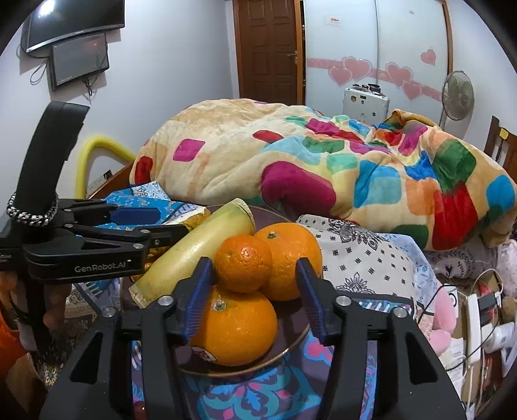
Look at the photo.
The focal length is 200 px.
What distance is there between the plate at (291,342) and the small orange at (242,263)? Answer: Around 2.8 in.
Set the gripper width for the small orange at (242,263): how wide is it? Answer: Probably around 1.3 in.
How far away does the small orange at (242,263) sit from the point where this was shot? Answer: Approximately 4.3 in.
